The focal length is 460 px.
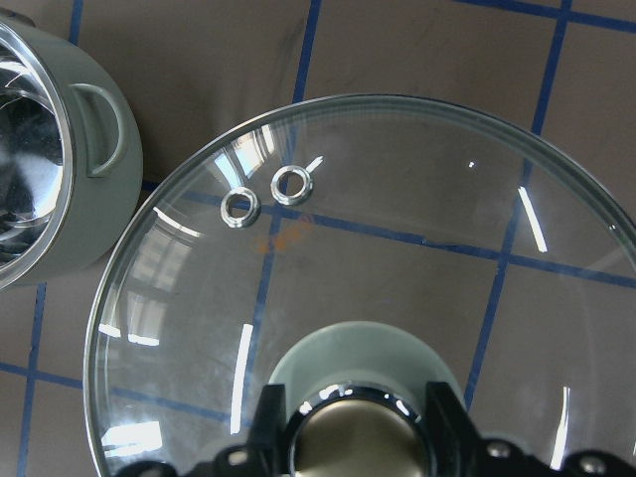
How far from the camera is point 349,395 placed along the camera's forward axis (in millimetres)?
129

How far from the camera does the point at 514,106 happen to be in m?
0.449

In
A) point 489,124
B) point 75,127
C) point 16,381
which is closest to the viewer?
point 489,124

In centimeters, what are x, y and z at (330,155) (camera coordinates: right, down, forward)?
(0.3, -3.8, 21.6)

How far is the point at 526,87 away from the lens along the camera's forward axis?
446mm

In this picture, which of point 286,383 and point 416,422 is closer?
point 416,422

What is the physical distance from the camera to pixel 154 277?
21.1 cm

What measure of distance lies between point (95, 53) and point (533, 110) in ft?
1.465

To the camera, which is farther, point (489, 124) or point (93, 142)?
point (93, 142)

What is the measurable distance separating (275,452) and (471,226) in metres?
0.350

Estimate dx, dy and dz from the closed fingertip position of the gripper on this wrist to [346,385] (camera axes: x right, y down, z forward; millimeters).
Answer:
(-4, -17, -26)

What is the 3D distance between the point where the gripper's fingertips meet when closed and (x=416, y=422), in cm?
3.7

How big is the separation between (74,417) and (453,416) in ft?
1.750

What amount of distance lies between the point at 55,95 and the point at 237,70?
0.177 m

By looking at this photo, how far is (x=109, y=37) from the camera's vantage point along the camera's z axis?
0.471m

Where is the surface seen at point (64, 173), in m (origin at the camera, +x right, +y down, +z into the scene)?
(-0.202, -0.048, 0.356)

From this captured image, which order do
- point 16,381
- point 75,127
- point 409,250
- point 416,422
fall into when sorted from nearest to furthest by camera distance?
1. point 416,422
2. point 75,127
3. point 409,250
4. point 16,381

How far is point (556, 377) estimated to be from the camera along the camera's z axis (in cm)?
43.8

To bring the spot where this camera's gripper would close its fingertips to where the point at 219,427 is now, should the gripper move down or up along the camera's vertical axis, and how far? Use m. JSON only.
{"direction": "down", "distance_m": 0.038}

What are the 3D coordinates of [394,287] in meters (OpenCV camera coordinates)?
(0.059, 0.044, 0.386)

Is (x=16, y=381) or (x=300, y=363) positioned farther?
(x=16, y=381)

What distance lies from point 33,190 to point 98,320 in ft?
1.058

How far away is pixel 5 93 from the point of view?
43.9 cm

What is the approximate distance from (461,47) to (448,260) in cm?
20.8

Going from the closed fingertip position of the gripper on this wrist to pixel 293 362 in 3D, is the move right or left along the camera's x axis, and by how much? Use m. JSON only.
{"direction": "left", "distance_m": 0.021}

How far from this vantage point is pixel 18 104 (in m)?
0.442

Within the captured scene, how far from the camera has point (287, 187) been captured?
225 mm
